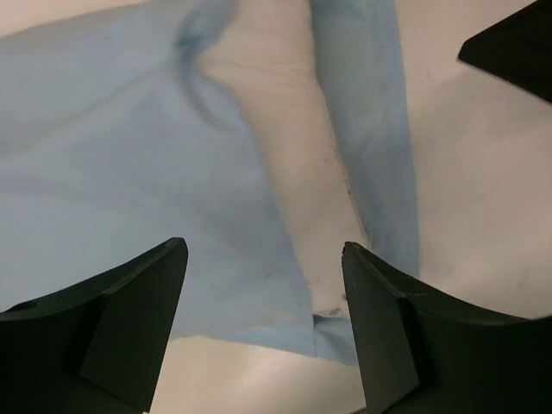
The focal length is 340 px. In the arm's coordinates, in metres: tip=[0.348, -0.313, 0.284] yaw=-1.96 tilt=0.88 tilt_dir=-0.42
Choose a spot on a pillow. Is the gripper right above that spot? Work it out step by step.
Pillow: at (263, 55)
Where the gripper would land: (265, 225)
Gap right in the picture ≈ -0.003 m
Gap up in the picture ≈ 0.198 m
Picture right, in the arm's axes = (cos(yaw), sin(yaw)) = (cos(-1.96), sin(-1.96)) = (-0.379, -0.925)
Picture up, in the arm's axes = (-sin(yaw), cos(yaw)) = (0.925, -0.379)
Move = gap right × picture right + gap up × picture up = -0.003 × (-0.379, -0.925) + 0.198 × (0.925, -0.379) = (0.184, -0.072) m
Goal = tip + move = (0.348, -0.313) + (0.184, -0.072) = (0.532, -0.385) m
Length of the move = √(0.184² + (-0.072)²) = 0.198 m
Lined up (within 0.02 m)? 0.198 ≥ 0.02, so no
